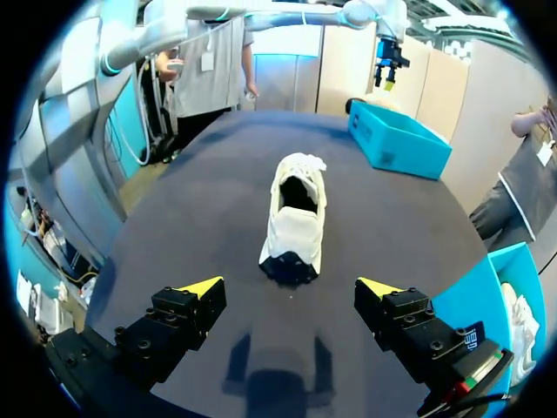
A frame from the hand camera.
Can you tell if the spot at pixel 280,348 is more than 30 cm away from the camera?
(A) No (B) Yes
A
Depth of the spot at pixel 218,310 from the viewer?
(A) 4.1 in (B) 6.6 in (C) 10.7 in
A
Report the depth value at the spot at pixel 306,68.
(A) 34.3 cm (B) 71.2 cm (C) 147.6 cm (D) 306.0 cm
C
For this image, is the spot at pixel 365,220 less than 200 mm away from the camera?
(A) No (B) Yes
A
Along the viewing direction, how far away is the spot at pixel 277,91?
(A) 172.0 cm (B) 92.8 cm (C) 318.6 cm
A
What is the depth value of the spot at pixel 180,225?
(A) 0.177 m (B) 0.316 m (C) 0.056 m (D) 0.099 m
B
